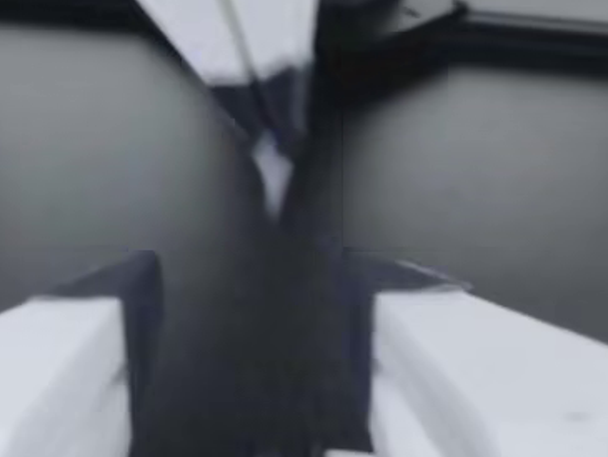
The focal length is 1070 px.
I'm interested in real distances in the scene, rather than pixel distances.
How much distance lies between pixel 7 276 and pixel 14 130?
0.109 metres

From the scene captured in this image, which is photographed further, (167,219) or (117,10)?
(117,10)

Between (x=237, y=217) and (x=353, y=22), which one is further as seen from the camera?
(x=353, y=22)

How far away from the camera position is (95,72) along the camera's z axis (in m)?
0.587

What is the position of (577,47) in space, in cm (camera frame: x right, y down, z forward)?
(16.5, -10.9, 64.7)

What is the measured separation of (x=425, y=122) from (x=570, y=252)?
0.117 meters

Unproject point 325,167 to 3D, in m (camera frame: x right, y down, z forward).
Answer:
(0.011, -0.031, 0.537)

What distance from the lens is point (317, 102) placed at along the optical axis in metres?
0.584

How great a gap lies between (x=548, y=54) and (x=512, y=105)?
0.221 ft

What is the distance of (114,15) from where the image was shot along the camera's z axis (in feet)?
2.093

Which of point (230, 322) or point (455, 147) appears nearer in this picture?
point (230, 322)

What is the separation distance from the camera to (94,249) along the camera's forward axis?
47.5 cm

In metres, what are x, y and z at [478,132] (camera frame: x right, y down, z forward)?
(0.093, -0.051, 0.572)

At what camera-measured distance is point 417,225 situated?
1.664 ft

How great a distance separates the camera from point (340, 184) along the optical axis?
1.731 feet

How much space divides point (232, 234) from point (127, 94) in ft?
0.417

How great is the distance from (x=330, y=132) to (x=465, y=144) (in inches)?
2.81

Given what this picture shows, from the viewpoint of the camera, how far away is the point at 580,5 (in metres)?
0.695

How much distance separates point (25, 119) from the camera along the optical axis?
0.547 m

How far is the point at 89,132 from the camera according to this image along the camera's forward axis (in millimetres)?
542

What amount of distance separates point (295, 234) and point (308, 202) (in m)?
0.025
